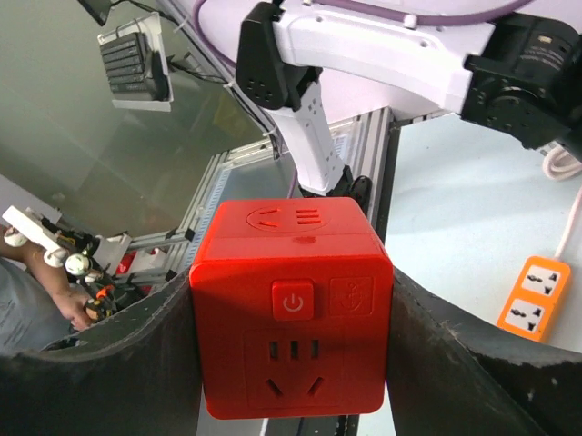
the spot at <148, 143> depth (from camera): 1.625 m.
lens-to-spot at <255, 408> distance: 0.123 m.
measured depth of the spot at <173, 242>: 1.068 m.
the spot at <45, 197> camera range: 2.038 m.
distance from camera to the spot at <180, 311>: 0.100 m.
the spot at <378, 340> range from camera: 0.116 m.
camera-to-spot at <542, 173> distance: 0.585 m.
